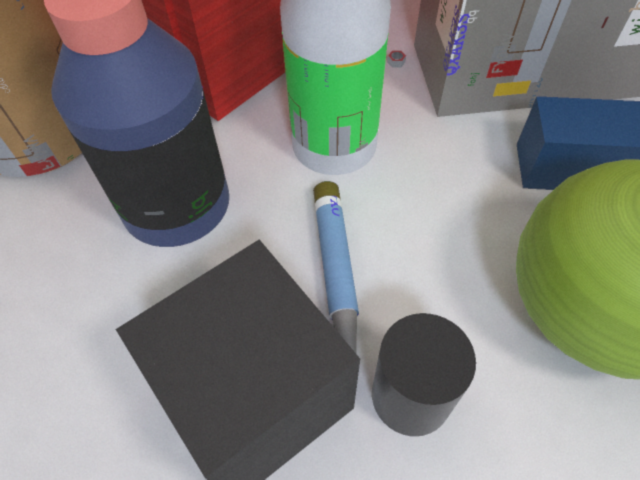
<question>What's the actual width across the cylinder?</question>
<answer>30 mm</answer>
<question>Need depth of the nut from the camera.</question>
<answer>332 mm</answer>
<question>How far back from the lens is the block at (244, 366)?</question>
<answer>169 mm</answer>
